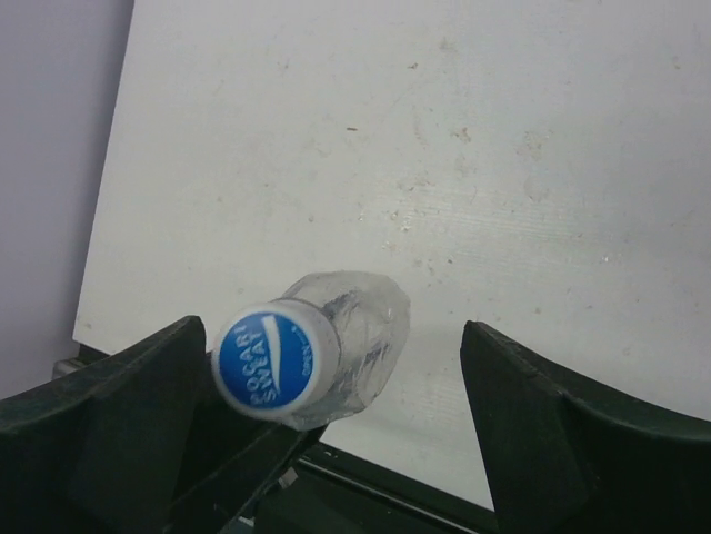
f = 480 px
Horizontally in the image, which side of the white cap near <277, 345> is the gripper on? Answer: right
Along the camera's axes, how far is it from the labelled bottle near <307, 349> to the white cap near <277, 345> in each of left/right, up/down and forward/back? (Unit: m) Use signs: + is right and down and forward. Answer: (-0.007, -0.001, 0.001)
